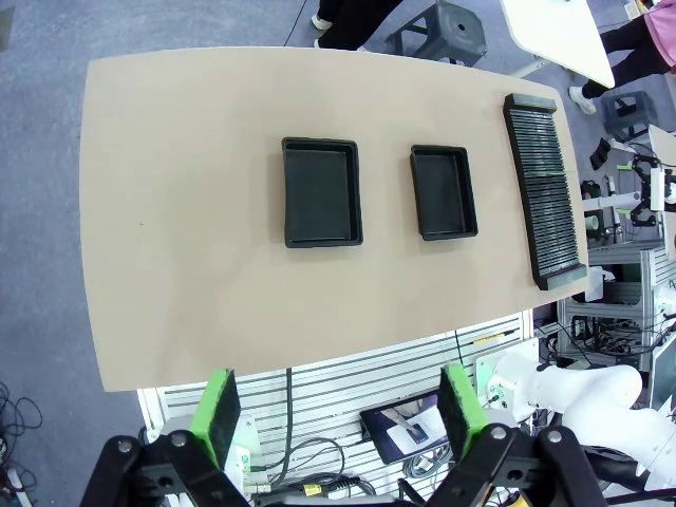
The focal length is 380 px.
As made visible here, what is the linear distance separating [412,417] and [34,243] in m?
1.487

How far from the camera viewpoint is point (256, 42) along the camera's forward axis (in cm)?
149.2

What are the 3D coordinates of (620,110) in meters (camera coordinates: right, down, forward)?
(2.289, -1.199, 2.297)

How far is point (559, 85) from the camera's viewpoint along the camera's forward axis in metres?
2.239

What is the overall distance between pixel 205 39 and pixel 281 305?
4.526ft

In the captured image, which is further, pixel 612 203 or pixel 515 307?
pixel 612 203

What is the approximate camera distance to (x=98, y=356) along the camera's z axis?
0.537m

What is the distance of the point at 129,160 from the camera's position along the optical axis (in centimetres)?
56.1

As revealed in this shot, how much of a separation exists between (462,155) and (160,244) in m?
0.612

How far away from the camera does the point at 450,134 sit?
2.534 ft

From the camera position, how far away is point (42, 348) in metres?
1.173

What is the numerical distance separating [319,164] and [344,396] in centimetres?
51.1

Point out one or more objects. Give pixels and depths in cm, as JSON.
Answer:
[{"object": "rack", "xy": [544, 190], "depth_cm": 84.3}, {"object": "trays", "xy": [322, 192], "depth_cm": 67.2}]

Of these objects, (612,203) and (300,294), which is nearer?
(300,294)

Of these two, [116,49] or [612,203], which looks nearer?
[116,49]

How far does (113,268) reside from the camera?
55.2 centimetres

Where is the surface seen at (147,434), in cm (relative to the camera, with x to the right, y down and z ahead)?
(-40.5, 37.4, 67.6)

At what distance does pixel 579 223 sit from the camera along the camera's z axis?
3.004 feet
